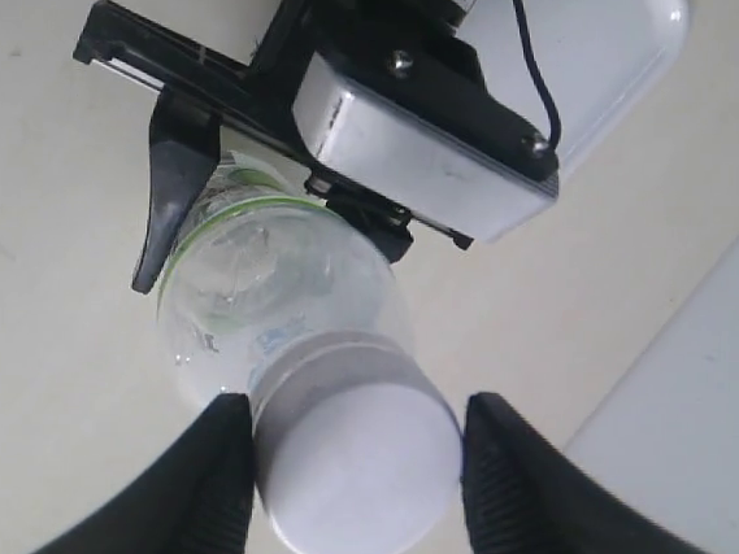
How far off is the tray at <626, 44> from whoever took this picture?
41.3 cm
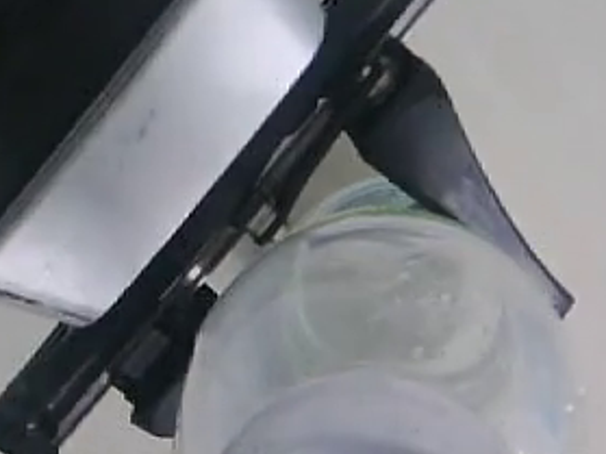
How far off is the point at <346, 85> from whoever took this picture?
23.9 cm
